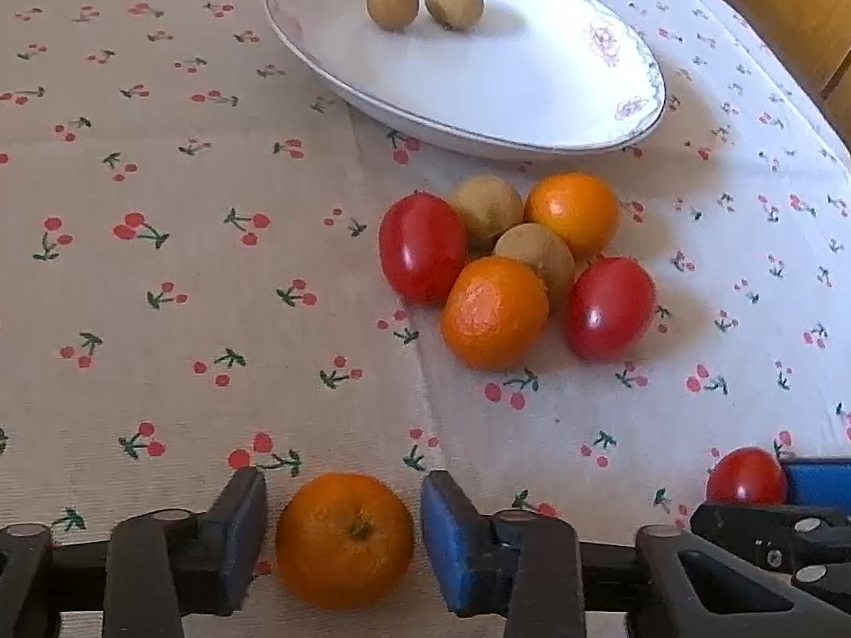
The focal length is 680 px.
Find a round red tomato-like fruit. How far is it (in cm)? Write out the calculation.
Pixel: (422, 231)
Opposite edges: (422, 192), (422, 303)
Size in pixels = 303 - 192 = 111 px
Actual size: about 3.6 cm
Distance from the camera = focal length * actual size / size in pixels = 680 * 3.6 / 111 = 22.1 cm
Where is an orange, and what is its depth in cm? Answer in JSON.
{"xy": [342, 536], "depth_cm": 13.8}
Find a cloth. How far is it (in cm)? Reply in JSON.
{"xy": [47, 256], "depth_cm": 20.5}
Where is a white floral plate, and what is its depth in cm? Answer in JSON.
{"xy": [552, 76], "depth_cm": 30.7}
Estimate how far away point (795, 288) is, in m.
0.262
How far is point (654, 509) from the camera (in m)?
0.192
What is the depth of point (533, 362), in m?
0.216
